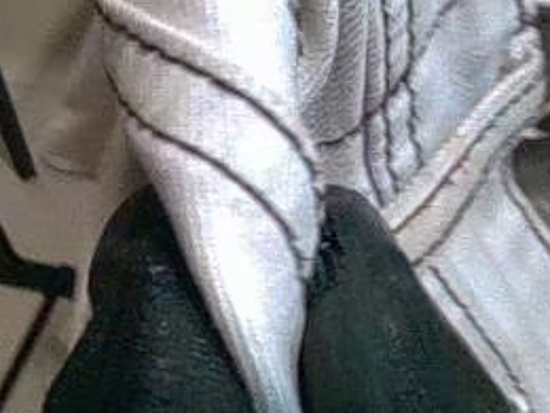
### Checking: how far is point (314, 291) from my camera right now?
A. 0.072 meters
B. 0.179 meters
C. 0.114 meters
A. 0.072 meters

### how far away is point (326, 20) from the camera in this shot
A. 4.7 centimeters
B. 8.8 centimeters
B. 8.8 centimeters

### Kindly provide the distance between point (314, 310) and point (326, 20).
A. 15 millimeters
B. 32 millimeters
B. 32 millimeters

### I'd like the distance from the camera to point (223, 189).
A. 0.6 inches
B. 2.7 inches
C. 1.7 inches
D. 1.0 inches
B. 2.7 inches

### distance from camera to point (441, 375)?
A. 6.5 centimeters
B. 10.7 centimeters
A. 6.5 centimeters

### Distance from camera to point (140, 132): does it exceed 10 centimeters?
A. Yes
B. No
B. No

